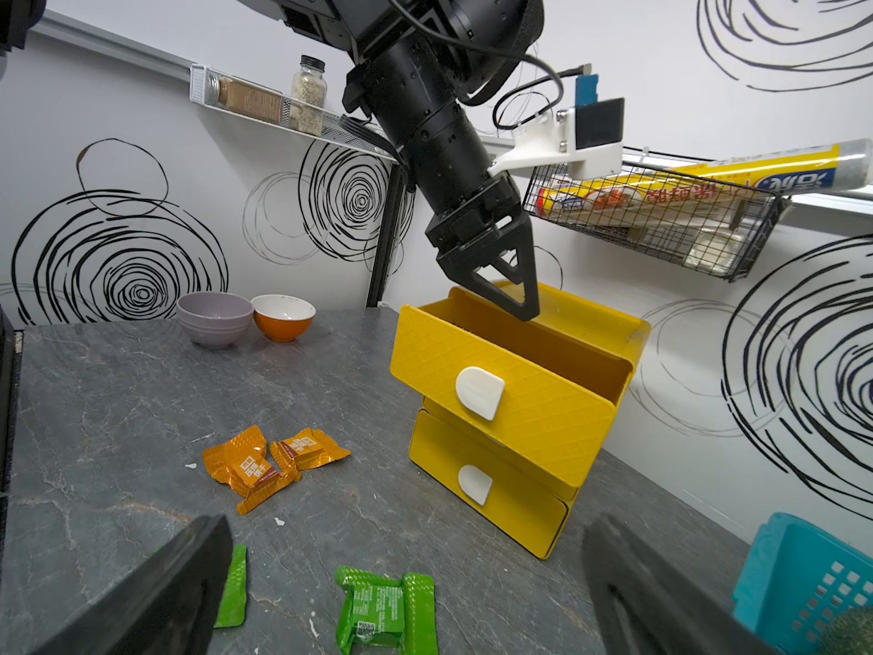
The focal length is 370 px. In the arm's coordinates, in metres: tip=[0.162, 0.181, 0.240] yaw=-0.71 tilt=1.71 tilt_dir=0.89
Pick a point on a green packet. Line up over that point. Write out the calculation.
Green packet: pixel (385, 611)
Where the gripper would land: below the picture
Offset right in the picture ≈ 0.023 m
Offset up in the picture ≈ 0.136 m
Picture right, in the arm's axes = (cos(yaw), sin(yaw)) = (cos(-0.71), sin(-0.71)) = (0.758, -0.652)
Picture up, in the arm's axes = (-sin(yaw), cos(yaw)) = (0.652, 0.758)
Move = offset right × picture right + offset up × picture up = 0.023 × (0.758, -0.652) + 0.136 × (0.652, 0.758) = (0.106, 0.088) m
New position = tip + move = (0.162, 0.181) + (0.106, 0.088) = (0.268, 0.269) m
Length of the move = √(0.106² + 0.088²) = 0.138 m
Lined up before moving (within 0.02 m)? 0.138 ≥ 0.02, so no
